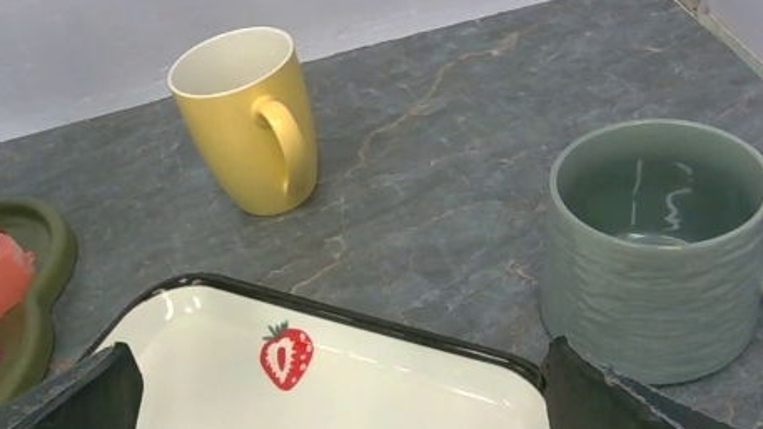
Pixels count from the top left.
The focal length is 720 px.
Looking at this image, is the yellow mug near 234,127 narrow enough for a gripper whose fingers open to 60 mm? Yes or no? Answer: No
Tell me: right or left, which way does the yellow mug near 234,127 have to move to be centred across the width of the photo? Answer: right
